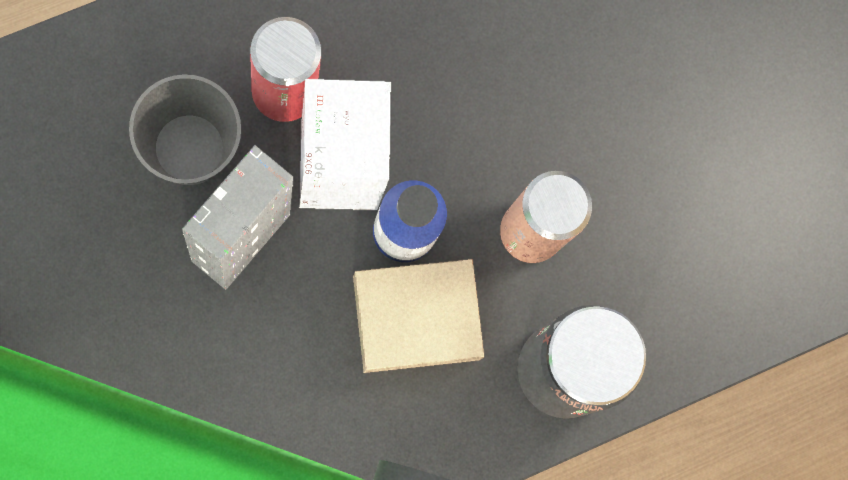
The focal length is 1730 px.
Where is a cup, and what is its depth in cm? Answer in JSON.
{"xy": [185, 129], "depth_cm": 141.6}
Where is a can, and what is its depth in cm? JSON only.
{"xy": [283, 66], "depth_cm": 129.9}
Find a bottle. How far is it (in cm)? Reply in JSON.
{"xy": [409, 221], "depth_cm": 129.5}
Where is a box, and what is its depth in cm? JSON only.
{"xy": [239, 217], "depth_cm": 124.0}
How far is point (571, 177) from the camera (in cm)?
130.7
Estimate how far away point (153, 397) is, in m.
1.386
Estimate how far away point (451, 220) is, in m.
1.429
